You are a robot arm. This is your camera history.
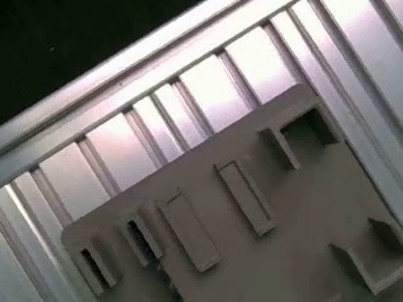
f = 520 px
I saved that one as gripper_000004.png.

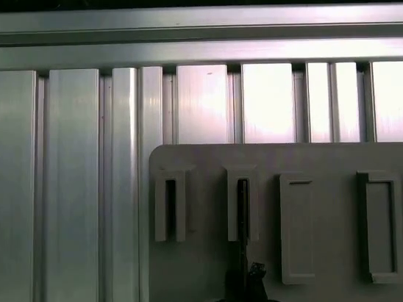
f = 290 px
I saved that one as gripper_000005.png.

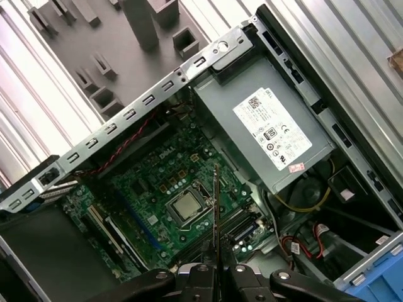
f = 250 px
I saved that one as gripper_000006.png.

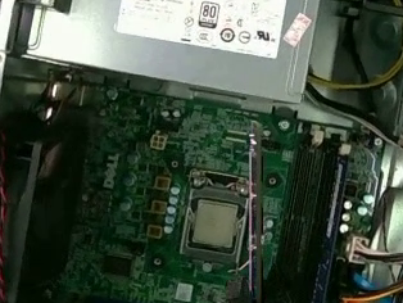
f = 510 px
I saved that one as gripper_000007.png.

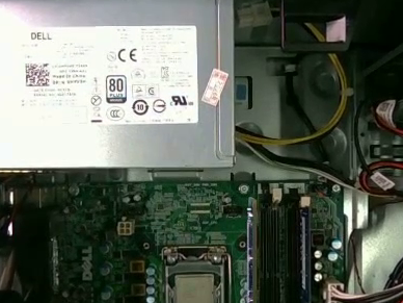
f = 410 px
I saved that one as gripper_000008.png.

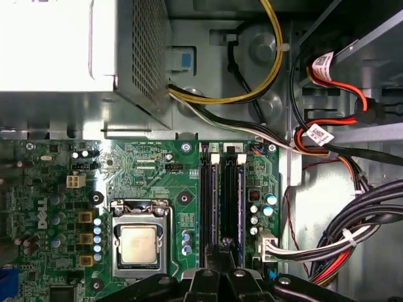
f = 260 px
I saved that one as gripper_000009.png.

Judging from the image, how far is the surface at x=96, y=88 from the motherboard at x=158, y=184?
14.8 cm.

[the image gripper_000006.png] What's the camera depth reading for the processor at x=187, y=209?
38.1 cm.

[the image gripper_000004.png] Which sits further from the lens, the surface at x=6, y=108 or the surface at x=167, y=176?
The surface at x=6, y=108.

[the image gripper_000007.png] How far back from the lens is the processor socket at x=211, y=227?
38.6 cm.

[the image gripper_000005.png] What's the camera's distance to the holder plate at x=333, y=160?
16.4 cm.

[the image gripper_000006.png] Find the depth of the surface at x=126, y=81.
39.6 cm.

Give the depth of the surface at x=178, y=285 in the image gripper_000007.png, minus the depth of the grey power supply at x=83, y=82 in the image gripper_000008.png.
21.2 cm.

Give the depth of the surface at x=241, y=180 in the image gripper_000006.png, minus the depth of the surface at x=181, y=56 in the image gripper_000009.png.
16.7 cm.

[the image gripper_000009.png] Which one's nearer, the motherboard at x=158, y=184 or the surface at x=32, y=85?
The surface at x=32, y=85.

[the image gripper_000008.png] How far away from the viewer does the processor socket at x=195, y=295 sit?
30.9 cm.

